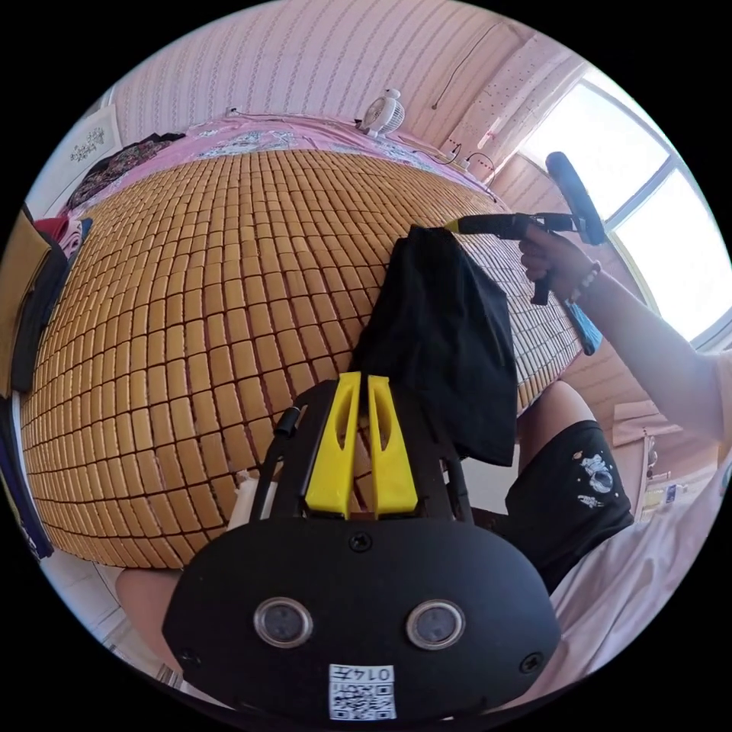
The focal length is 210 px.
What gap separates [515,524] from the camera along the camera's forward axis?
0.270m

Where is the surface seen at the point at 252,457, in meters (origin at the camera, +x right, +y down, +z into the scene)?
(-0.110, 0.077, 0.175)

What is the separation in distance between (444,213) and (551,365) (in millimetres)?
504

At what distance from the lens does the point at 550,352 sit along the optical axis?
41.9 cm

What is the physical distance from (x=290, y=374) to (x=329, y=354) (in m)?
0.048

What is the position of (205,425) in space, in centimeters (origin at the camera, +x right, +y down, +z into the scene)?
(-15.9, 4.9, 16.9)

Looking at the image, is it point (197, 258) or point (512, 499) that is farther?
point (512, 499)

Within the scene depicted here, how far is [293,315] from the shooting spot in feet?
0.784

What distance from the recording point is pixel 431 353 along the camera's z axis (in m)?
0.268

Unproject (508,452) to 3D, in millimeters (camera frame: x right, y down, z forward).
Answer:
(201, 113, 261)

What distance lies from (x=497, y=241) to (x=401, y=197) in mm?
355

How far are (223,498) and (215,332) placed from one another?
172 mm

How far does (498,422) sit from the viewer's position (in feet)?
0.899

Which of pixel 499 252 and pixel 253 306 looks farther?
pixel 499 252

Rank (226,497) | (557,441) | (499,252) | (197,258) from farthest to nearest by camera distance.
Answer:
(499,252)
(557,441)
(197,258)
(226,497)

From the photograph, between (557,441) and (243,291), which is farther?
(557,441)

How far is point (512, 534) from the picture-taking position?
26.1cm

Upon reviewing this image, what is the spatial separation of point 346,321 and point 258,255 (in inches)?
6.54

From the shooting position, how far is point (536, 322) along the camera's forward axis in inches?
17.31

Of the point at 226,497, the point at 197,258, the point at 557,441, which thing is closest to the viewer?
the point at 226,497

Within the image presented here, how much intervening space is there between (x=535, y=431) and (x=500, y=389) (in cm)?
20.1

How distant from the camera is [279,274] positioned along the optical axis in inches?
9.90

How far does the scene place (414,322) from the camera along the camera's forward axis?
27.1 centimetres
